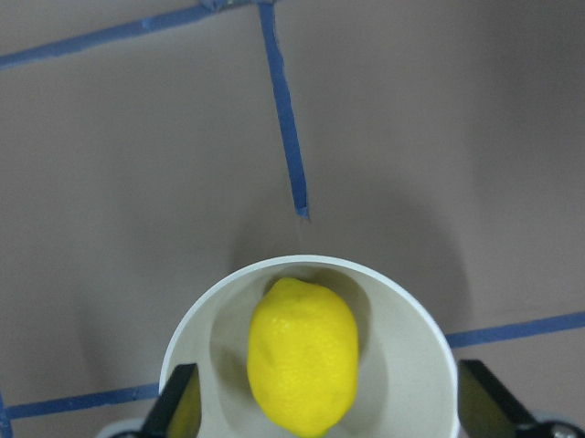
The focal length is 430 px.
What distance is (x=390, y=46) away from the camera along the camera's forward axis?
0.260 metres

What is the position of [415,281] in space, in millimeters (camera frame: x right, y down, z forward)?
(77, 40, 271)

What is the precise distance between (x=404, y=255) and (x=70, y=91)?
24.2 cm

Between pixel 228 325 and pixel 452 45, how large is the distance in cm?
22.0

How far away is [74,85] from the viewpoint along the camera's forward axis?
27.9cm

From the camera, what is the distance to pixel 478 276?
26.8cm

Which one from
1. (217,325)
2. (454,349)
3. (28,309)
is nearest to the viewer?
(217,325)

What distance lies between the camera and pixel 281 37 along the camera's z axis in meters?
0.265

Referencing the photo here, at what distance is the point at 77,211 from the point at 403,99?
22.5cm

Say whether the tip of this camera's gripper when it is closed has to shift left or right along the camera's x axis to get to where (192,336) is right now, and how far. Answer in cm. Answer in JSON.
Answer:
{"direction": "left", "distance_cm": 6.6}

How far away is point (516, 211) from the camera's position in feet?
0.862

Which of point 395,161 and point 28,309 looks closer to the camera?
point 395,161

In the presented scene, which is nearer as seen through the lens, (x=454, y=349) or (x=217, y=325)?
(x=217, y=325)

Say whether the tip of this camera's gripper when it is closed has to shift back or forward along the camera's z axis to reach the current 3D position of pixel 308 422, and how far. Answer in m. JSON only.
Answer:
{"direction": "forward", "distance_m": 0.064}

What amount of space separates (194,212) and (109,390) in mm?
140

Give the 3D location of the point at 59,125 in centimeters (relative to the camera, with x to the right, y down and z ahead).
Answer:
(-15.6, -6.2, 28.2)

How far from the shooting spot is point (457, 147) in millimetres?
262

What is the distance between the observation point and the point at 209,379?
250 millimetres

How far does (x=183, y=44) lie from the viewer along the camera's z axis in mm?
270

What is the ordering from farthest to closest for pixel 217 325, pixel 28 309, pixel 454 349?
pixel 28 309 > pixel 454 349 > pixel 217 325

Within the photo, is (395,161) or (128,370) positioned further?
(128,370)

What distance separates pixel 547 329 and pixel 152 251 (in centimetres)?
25.9

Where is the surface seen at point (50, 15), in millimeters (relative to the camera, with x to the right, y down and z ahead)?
(-159, -133, 275)

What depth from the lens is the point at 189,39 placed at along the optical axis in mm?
270

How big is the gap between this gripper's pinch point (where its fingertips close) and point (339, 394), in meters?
0.069

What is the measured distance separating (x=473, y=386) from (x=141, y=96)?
0.249 metres

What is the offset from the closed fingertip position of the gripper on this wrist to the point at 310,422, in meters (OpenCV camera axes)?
(-0.003, 0.050, 0.064)
